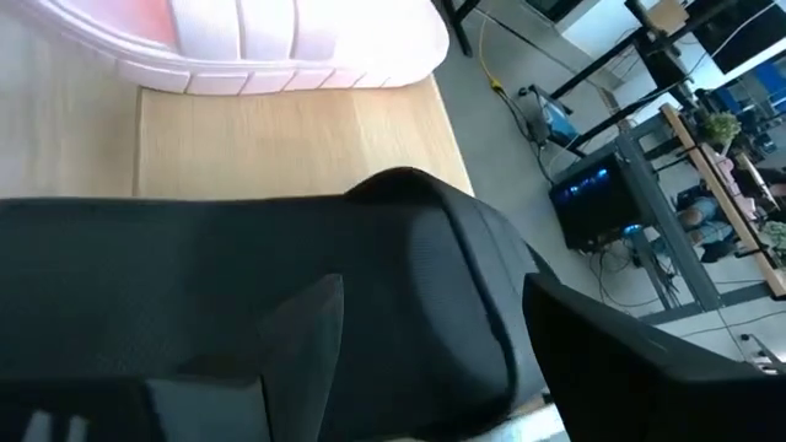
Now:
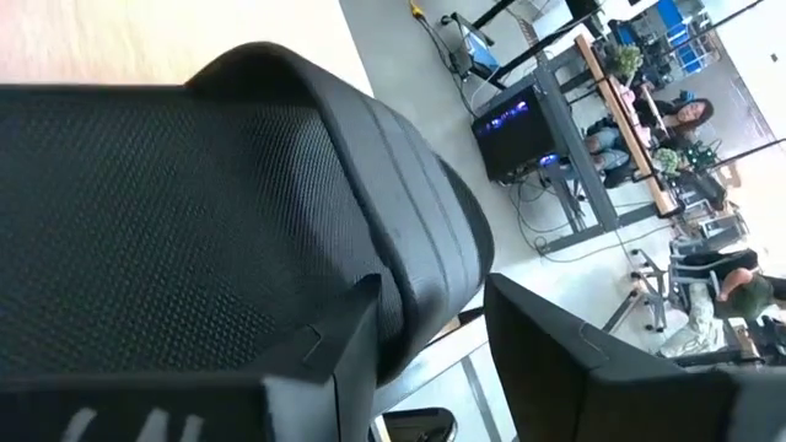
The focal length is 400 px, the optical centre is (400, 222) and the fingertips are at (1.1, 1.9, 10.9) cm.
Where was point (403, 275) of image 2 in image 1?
[510, 347]
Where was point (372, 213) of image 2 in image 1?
[489, 298]
